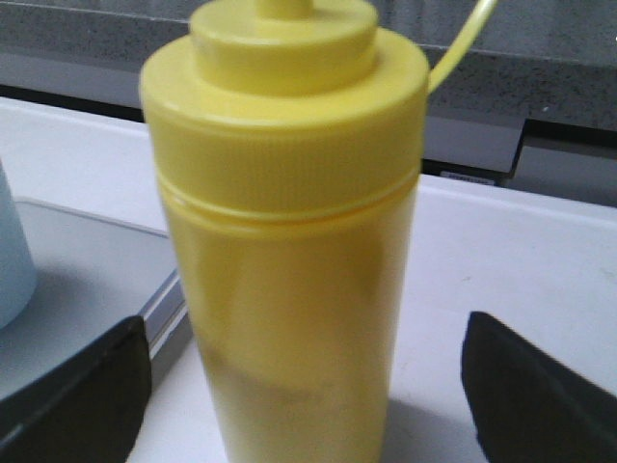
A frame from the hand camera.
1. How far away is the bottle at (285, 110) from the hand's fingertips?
61 mm.
